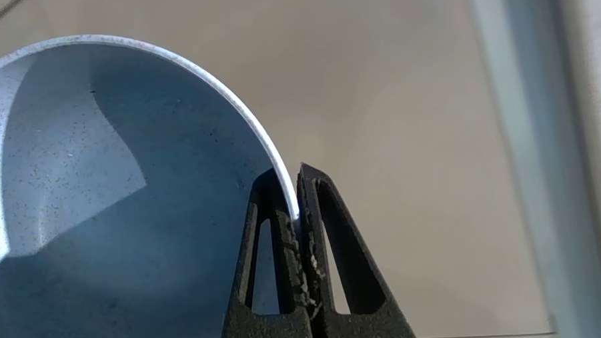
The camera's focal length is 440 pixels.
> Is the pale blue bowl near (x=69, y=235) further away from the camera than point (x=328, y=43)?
No
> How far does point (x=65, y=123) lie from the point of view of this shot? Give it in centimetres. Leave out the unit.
15.1
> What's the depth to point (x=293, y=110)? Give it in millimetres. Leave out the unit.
268
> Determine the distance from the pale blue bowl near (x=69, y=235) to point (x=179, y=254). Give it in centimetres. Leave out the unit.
4.5
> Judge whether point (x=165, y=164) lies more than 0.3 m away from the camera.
No
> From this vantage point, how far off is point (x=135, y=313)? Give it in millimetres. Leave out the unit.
163
